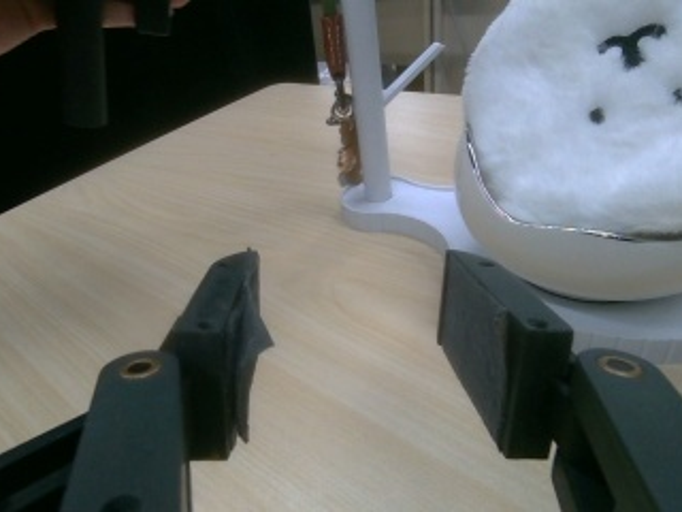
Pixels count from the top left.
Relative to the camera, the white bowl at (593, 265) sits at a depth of 19.3 centimetres.
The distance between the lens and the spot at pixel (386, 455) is 19.7 centimetres.
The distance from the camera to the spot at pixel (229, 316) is 7.5 centimetres.
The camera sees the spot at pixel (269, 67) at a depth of 141.9 centimetres.
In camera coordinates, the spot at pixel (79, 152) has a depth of 96.9 centimetres.
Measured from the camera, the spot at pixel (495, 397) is 8.1 centimetres away.
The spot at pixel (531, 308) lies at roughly 7.9 centimetres from the camera.
